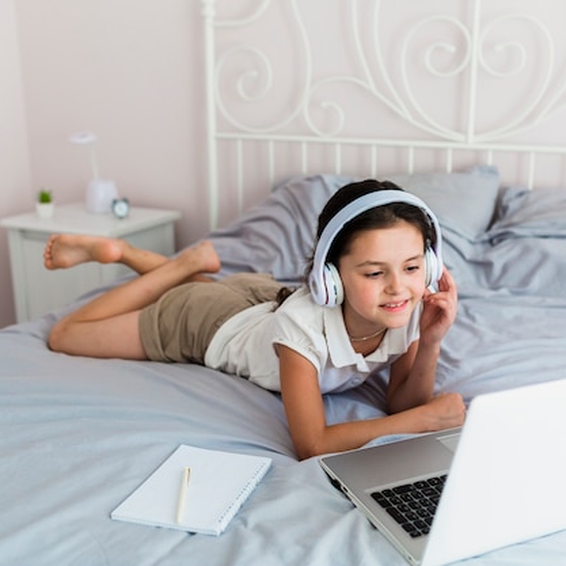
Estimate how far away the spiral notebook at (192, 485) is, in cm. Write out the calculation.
Edge pixels: (111, 517), (271, 461)
True span ~ 21.7 cm
Apparent span = sqrt((271 - 111)**2 + (517 - 461)**2) = 170 px
Focal length ~ 750 px
Distance = focal length * true span / apparent span = 750 * 21.7 / 170 = 95.7 cm
